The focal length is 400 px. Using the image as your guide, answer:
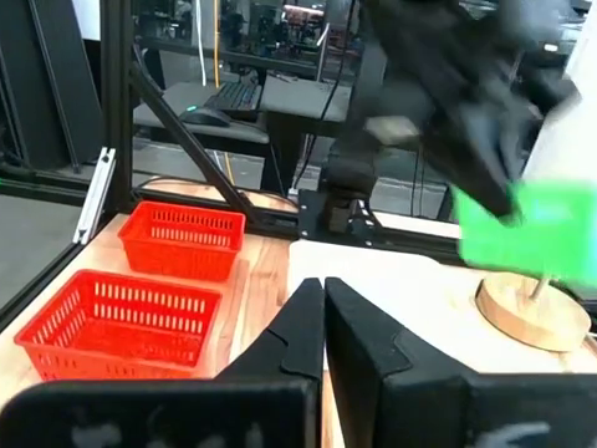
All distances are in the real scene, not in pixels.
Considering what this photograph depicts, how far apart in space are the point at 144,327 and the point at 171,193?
0.346 metres

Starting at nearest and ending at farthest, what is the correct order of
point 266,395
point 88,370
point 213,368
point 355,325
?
1. point 266,395
2. point 355,325
3. point 88,370
4. point 213,368

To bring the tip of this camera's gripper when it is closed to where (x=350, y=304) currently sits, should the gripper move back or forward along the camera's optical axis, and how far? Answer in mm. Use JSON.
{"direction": "back", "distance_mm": 23}

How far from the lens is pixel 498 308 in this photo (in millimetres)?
559

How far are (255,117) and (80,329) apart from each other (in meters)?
0.824

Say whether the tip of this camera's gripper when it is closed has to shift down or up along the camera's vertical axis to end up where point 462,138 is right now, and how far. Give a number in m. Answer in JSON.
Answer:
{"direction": "up", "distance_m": 0.068}

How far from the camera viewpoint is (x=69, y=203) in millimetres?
654

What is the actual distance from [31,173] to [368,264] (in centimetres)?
60.5

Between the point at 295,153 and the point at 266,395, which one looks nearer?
the point at 266,395

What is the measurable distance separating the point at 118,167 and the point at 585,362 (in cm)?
72.1

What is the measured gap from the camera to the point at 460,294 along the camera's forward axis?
0.619 m

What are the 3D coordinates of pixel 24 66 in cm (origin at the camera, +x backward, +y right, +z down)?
(-243.9, -170.9, -97.9)

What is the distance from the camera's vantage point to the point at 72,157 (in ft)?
9.373

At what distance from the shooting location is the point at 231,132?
3.578ft

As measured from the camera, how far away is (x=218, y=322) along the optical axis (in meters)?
0.468

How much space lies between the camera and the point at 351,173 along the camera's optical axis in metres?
0.619

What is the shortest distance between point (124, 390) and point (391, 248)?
691mm

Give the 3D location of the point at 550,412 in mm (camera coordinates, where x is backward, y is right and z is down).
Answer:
(-36, 22, 17)

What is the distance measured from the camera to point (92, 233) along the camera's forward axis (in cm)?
58.6

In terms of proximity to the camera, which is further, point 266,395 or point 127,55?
point 127,55

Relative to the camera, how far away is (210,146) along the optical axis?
1106mm

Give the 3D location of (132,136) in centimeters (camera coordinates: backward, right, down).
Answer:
(-63.5, -26.5, -14.0)

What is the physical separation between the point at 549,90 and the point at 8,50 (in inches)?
115.58

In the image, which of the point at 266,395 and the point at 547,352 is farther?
the point at 547,352

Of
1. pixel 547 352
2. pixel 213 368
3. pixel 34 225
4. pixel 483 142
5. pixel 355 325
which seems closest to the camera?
pixel 355 325

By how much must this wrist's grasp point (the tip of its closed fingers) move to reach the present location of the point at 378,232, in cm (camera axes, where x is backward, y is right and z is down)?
(-61.3, 13.5, -0.4)

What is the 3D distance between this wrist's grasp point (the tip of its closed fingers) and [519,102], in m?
0.219
